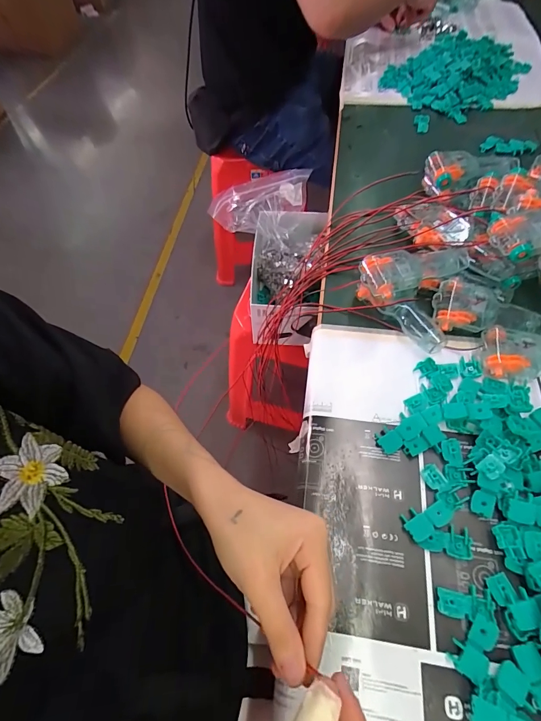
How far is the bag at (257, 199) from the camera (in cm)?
65.4
